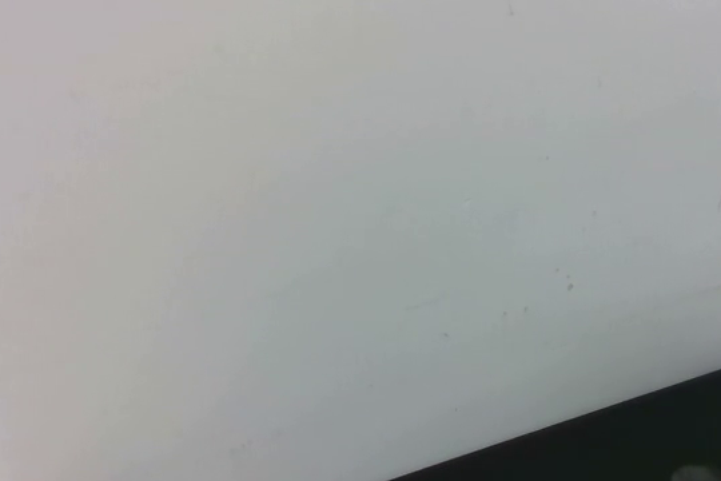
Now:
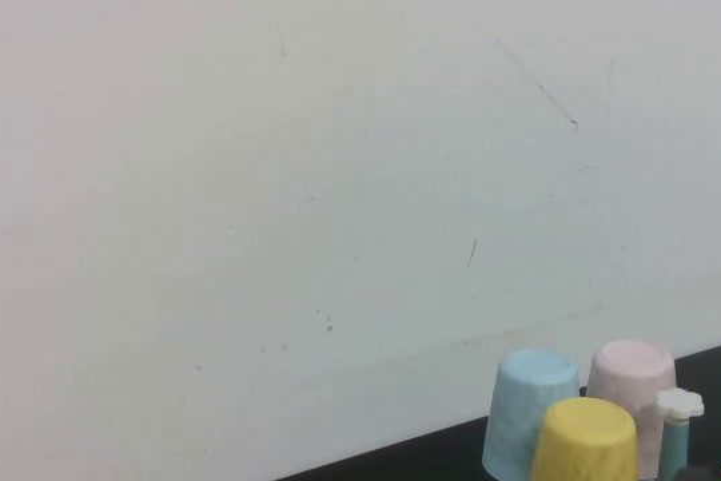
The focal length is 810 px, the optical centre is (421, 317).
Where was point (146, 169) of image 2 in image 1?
[384, 153]
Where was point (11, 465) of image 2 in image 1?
[289, 431]
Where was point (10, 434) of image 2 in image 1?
[286, 405]
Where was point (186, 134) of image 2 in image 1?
[419, 113]
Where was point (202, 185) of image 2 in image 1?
[437, 161]
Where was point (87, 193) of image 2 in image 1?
[333, 183]
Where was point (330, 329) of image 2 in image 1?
[569, 287]
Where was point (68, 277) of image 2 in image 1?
[323, 263]
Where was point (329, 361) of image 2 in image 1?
[569, 319]
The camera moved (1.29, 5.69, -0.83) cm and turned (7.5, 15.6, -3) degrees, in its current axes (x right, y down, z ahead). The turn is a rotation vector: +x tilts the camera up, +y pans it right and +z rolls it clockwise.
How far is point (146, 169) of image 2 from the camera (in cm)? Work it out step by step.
Same point in image 1: (384, 153)
Lens distortion: small
Corrected for the turn = (384, 153) rotated by (-7.5, -15.6, 3) degrees = (163, 249)
Disparity in y = 249 - 169 = 80 px
Pixels from centre = 249 - 317 = -68 px
Depth = (focal length * move down - pixels from centre * move ahead) / disparity = (810 * 5.69 - (-68) * (-0.83)) / 80 = (4608.9 - 56.44) / 80 = 4552.46 / 80 = 56.9 cm
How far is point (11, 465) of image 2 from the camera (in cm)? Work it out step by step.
Same point in image 1: (289, 431)
Lens distortion: small
Corrected for the turn = (289, 431) rotated by (-7.5, -15.6, 3) degrees = (28, 544)
Disparity in y = 544 - 465 = 79 px
Pixels from centre = 544 - 317 = 227 px
Depth = (focal length * move down - pixels from centre * move ahead) / disparity = (810 * 5.69 - 227 * (-0.83)) / 79 = (4608.9 - (-188.41)) / 79 = 4797.31 / 79 = 60.7 cm
